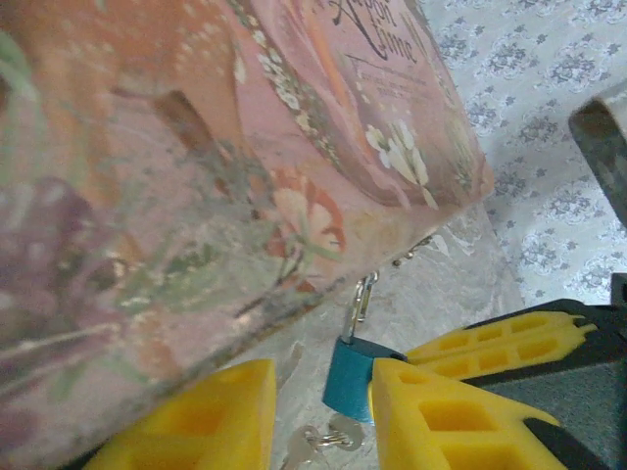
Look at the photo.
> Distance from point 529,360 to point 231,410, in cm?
7.6 cm
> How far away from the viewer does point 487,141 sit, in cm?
59.5 cm
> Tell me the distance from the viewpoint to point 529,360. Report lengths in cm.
9.8 cm
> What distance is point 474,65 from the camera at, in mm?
585 mm
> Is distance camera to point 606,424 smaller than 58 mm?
nope
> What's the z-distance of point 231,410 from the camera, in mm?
67 mm
